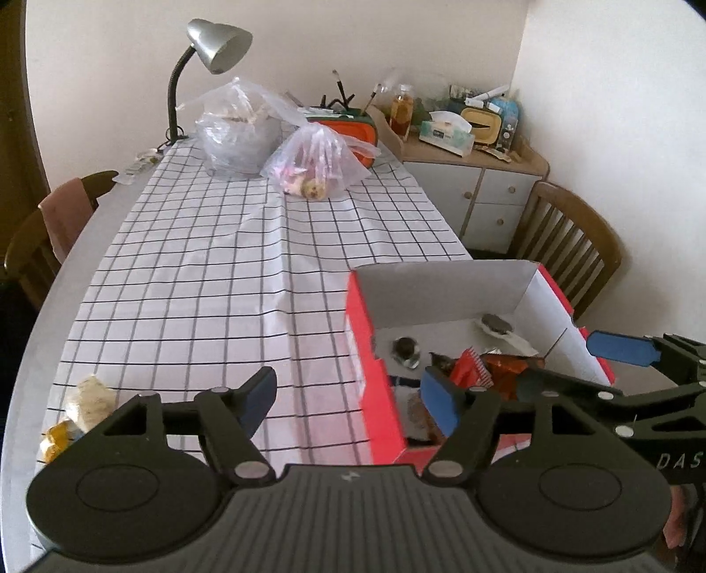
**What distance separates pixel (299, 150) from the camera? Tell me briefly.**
The range from the camera to pixel (299, 150) is 24.7 inches.

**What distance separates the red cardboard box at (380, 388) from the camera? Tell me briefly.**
The range from the camera to the red cardboard box at (380, 388) is 10.9 inches.

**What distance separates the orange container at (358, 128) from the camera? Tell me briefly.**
The range from the camera to the orange container at (358, 128) is 26.5 inches.

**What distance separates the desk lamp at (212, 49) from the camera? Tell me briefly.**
The range from the camera to the desk lamp at (212, 49) is 21.8 inches.

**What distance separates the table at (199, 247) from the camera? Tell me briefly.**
The range from the camera to the table at (199, 247) is 20.9 inches.

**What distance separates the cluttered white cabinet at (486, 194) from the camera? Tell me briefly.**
The range from the camera to the cluttered white cabinet at (486, 194) is 39.6 inches.

